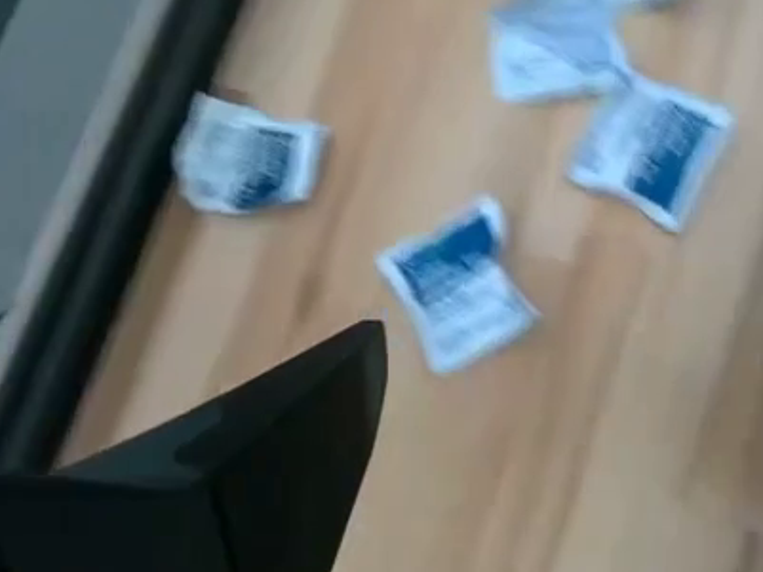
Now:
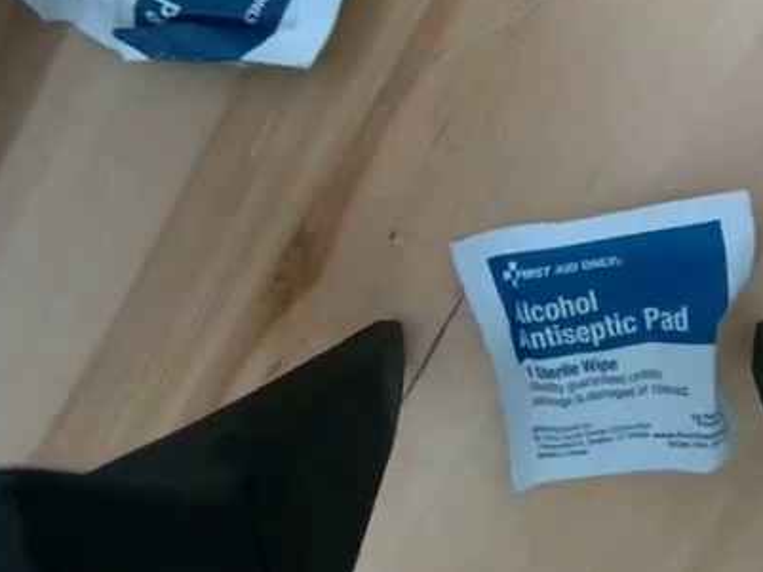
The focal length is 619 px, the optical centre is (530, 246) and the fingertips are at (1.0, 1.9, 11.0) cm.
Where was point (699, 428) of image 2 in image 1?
[507, 308]
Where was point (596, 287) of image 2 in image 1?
[443, 259]
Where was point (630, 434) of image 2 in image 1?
[479, 325]
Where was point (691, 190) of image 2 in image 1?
[474, 206]
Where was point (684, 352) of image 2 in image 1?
[489, 275]
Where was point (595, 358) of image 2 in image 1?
[454, 293]
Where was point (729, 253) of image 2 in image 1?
[492, 222]
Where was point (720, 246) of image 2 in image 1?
[485, 219]
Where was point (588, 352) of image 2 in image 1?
[451, 291]
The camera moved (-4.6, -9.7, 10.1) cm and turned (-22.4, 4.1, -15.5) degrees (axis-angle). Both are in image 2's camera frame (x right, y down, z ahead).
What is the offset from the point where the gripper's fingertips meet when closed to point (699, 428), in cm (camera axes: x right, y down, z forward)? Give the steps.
Same point in image 1: (507, 308)
Lens distortion: small
With the camera's turn undone = (507, 308) rotated by (22.4, -4.1, 15.5) degrees = (478, 48)
Shift in y = 48 - 428 = -380 px
Pixels from centre = 48 - 246 = -198 px
Depth = (focal length · move down - pixels from centre · move ahead) / shift = (619 · (-9.7) - (-198) · 10.1) / (-380) = (-6004.3 - (-1999.8)) / (-380) = -4004.5 / (-380) = 10.5 cm
Right of the camera = (x - centre x) · depth / focal length = (699 - 530) · 10.5 / 619 = 2.9 cm
Down from the camera = (y - centre y) · depth / focal length = (428 - 246) · 10.5 / 619 = 3.1 cm
Offset = (right, down, depth) - fingertips = (2.9, 3.1, 10.5) - (1.0, 1.9, 11.0) = (1.9, 1.2, -0.5) cm
Is that point where the fingertips would close? yes
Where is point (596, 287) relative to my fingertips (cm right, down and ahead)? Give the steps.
Same point in image 1: (443, 259)
Lens distortion: small
With the camera's turn undone = (443, 259) rotated by (22.4, -4.1, 15.5) degrees = (423, -26)
Shift in y = -26 - 287 = -313 px
Pixels from centre = -26 - 246 = -272 px
Depth = (focal length · move down - pixels from centre · move ahead) / shift = (619 · (-9.7) - (-272) · 10.1) / (-313) = (-6004.3 - (-2747.2)) / (-313) = -3257.1 / (-313) = 10.4 cm
Right of the camera = (x - centre x) · depth / focal length = (596 - 530) · 10.4 / 619 = 1.1 cm
Down from the camera = (y - centre y) · depth / focal length = (287 - 246) · 10.4 / 619 = 0.7 cm
Offset = (right, down, depth) - fingertips = (1.1, 0.7, 10.4) - (1.0, 1.9, 11.0) = (0.1, -1.2, -0.6) cm
Is that point where the fingertips would close? maybe
